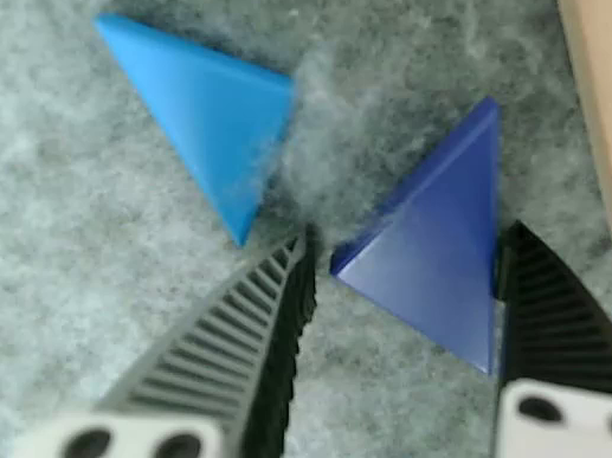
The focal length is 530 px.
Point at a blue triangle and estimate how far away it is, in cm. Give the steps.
Pixel: (223, 108)
Endpoints: (166, 133), (264, 69)
Size in the image = sqrt((264 - 166)^2 + (133 - 69)^2) = 117 px
Physical size: about 2.0 cm
Depth = focal length * physical size / size in the image = 530 * 2.0 / 117 = 9.1 cm
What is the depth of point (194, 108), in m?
0.09
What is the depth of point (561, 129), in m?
0.10
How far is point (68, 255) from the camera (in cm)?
11.1
